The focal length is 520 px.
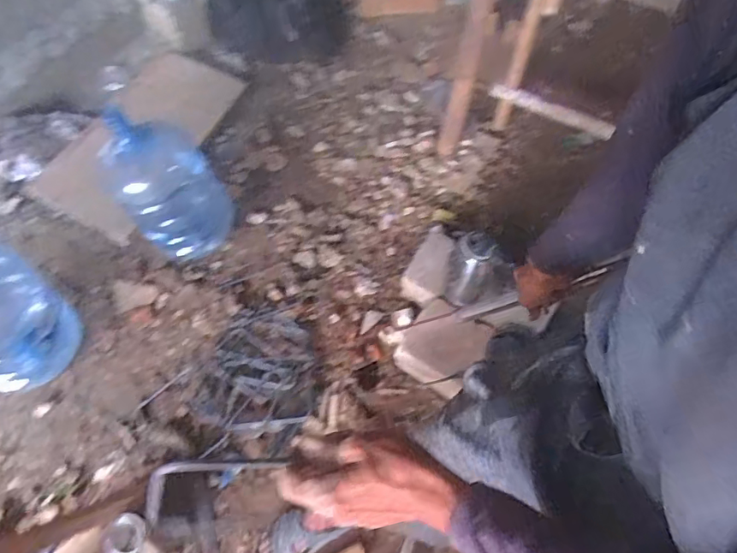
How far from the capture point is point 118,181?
1.45m

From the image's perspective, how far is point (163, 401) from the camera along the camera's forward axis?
143.8 cm

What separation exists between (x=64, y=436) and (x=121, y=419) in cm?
17.6

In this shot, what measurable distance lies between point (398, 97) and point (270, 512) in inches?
64.30

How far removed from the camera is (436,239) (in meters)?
1.63

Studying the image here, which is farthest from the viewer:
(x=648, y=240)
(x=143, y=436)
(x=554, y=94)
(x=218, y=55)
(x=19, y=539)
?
(x=554, y=94)

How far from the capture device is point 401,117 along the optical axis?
212.1 cm

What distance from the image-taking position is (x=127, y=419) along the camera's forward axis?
1.41m

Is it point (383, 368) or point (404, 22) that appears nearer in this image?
point (383, 368)

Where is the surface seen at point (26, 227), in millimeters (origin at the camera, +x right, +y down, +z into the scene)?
(-1158, -167, 1756)

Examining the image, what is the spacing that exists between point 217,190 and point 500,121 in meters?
1.15

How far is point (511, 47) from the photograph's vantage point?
6.808 feet

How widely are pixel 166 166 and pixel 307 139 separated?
2.309 ft

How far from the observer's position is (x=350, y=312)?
1.64 meters

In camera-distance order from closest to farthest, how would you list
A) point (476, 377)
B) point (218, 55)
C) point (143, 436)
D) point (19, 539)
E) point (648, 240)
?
1. point (648, 240)
2. point (476, 377)
3. point (19, 539)
4. point (143, 436)
5. point (218, 55)

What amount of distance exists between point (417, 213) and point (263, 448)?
0.96 m

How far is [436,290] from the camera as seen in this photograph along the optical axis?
154.9 cm

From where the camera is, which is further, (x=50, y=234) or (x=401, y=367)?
(x=50, y=234)

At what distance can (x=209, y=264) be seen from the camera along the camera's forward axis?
172.2 centimetres

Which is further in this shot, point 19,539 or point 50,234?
point 50,234

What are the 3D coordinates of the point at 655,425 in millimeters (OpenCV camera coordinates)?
(177, 92, 322)

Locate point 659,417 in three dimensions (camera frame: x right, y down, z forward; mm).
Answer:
(175, 85, 314)

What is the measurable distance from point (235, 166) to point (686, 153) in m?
1.84
